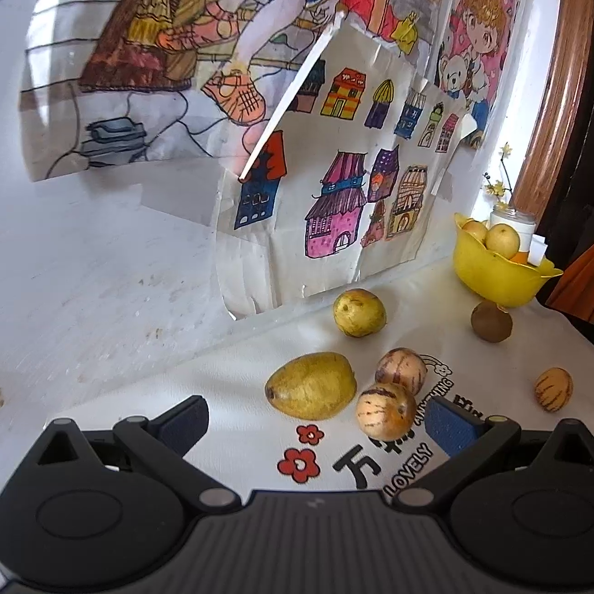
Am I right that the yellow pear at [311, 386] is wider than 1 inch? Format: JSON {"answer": true}
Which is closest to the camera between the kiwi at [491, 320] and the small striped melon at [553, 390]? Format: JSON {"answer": "small striped melon"}
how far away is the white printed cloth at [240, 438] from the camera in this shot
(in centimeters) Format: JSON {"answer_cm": 24}
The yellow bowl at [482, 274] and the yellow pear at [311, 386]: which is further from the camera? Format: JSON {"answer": "yellow bowl"}
